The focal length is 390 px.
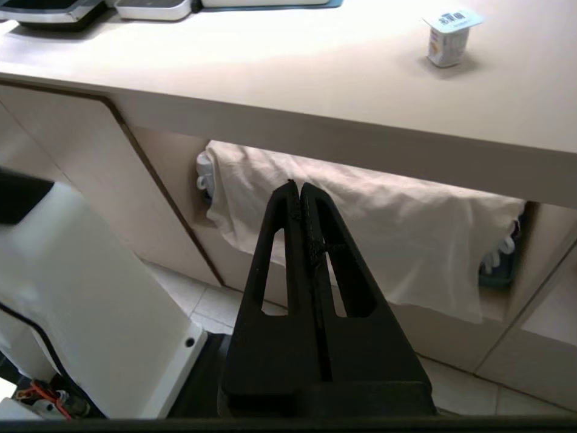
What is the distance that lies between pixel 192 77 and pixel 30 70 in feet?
1.31

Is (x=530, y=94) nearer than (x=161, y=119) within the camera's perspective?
Yes

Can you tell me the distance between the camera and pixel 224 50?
0.72 metres

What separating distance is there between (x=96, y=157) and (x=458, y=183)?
82.7 cm

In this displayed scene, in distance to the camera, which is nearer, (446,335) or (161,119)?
(161,119)

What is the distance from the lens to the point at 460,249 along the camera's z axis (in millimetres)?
818

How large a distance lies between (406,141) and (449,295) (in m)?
0.46

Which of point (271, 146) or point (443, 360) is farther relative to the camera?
point (443, 360)

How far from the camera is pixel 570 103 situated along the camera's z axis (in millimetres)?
506

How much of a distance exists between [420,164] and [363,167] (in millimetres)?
90

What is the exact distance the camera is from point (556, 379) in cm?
95.2

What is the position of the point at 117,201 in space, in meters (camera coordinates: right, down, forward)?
(-0.509, -0.043, 1.151)

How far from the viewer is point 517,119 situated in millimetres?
503

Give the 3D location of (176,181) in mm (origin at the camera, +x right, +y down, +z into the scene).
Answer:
(-289, -89, 1011)

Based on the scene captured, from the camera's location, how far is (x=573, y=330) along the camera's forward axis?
0.82m

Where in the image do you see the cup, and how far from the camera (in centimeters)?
[449,38], 55.1 centimeters

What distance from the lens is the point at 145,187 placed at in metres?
0.99

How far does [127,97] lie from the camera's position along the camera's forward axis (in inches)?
28.56
